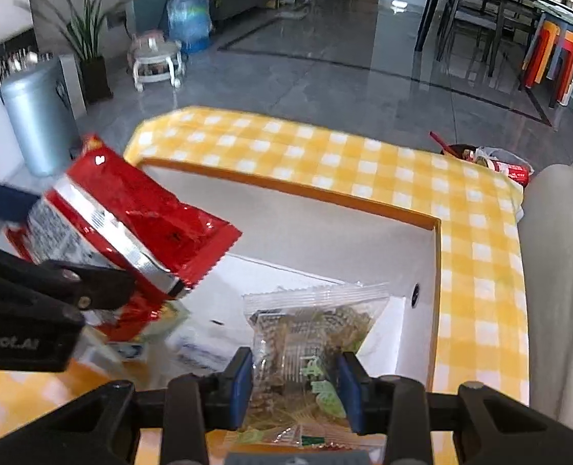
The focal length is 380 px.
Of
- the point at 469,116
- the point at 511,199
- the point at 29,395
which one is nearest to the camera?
the point at 29,395

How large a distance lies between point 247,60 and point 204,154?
5.751 feet

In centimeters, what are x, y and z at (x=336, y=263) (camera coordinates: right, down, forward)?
(5.0, 3.1, 38.1)

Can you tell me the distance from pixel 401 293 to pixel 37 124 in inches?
52.03

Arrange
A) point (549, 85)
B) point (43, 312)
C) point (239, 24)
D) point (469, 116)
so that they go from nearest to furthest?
point (43, 312)
point (469, 116)
point (549, 85)
point (239, 24)

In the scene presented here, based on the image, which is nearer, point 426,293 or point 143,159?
point 426,293

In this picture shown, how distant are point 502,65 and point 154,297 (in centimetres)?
326.9

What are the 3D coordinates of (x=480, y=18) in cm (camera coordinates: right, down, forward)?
(129.1, -150.2, 208.4)

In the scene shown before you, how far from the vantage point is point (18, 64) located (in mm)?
1188

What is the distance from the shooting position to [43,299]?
0.087m

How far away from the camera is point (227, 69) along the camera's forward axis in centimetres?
196.4

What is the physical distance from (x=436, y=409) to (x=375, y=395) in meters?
0.018

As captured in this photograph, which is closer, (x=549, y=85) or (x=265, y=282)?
(x=265, y=282)

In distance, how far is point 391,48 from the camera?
2435mm

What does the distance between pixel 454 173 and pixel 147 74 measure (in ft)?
5.625

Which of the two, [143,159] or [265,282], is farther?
[265,282]

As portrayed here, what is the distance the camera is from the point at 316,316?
0.137m

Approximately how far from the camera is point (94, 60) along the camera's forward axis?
1.555 metres

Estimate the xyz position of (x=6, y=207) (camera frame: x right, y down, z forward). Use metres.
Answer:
(-0.144, -0.017, 0.159)

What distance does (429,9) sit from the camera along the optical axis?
2.477 meters

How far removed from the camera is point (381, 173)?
0.550 meters

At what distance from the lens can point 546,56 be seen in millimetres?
1850

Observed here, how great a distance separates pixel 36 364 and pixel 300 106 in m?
1.673
